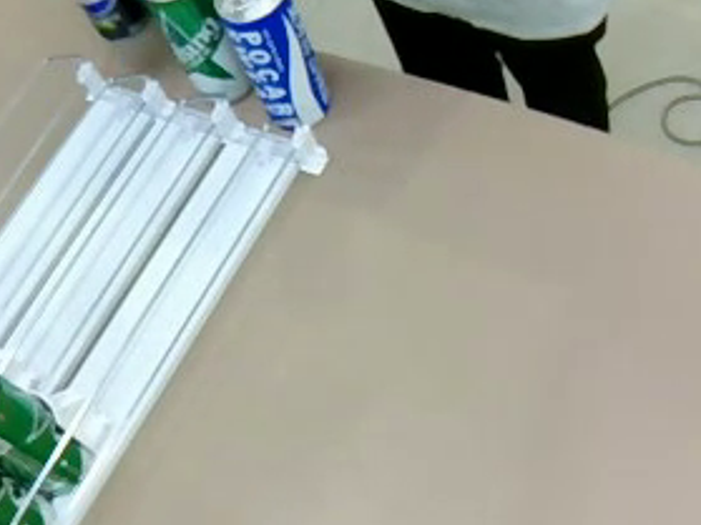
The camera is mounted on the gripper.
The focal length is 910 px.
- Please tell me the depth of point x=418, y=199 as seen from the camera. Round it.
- 0.66 metres
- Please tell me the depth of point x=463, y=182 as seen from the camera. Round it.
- 0.66 metres
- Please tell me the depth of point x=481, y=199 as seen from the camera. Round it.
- 0.65 metres
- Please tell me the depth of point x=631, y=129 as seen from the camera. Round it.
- 1.70 metres
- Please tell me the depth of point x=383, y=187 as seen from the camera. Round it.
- 0.67 metres
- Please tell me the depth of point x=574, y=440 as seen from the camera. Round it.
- 0.56 metres
